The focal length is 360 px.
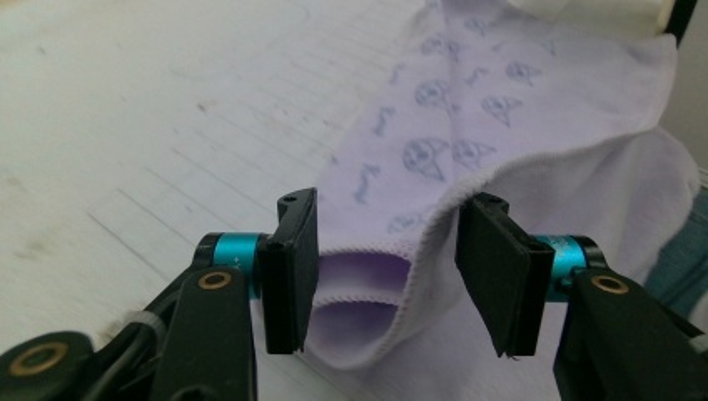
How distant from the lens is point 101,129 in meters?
0.236

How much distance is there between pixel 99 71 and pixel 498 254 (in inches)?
12.52

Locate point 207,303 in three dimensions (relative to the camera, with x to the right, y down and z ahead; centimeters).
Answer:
(-2.5, 1.8, 6.3)

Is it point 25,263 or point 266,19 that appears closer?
point 25,263

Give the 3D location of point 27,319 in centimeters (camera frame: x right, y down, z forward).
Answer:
(-14.7, 5.4, 16.2)

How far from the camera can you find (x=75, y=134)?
23.3 cm

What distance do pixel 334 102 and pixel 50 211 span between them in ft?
0.601

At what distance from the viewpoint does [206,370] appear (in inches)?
1.94

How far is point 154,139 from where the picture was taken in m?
0.233

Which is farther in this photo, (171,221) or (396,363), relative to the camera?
(171,221)

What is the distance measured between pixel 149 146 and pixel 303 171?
101mm

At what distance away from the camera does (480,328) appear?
0.169m

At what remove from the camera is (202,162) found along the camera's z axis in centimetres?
22.3

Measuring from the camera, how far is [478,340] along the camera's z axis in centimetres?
16.5

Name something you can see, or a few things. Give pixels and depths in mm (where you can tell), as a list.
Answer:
- white mat [126,126]: 240 mm
- towel [468,142]

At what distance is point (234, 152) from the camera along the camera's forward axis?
0.229 m
